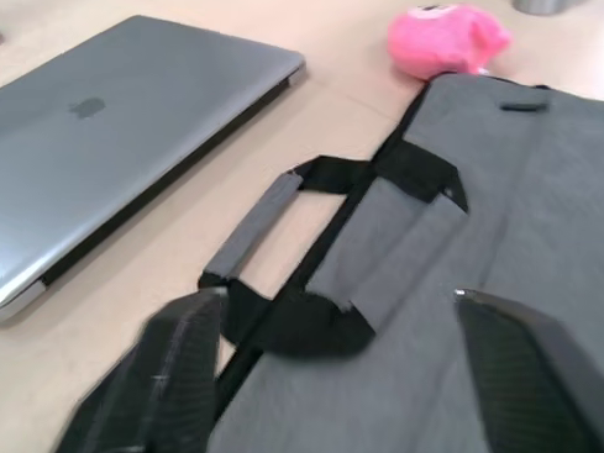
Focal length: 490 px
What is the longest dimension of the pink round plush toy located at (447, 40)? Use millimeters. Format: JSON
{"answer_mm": 103}

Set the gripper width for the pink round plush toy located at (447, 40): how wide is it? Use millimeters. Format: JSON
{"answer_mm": 52}

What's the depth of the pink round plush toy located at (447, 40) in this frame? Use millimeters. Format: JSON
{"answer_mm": 378}

